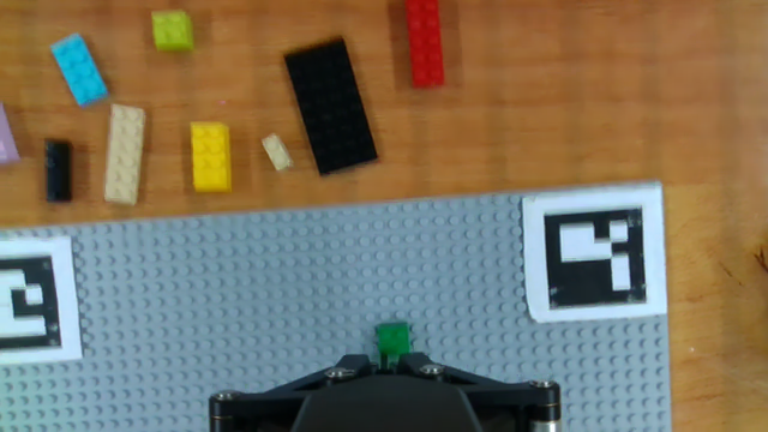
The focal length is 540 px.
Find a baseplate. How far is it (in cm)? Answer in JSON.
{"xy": [300, 276], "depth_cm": 28.7}
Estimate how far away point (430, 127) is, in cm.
28.2
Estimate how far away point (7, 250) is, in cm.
28.7
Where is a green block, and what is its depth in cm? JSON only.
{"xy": [393, 342], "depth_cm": 28.0}
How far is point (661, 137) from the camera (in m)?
0.281
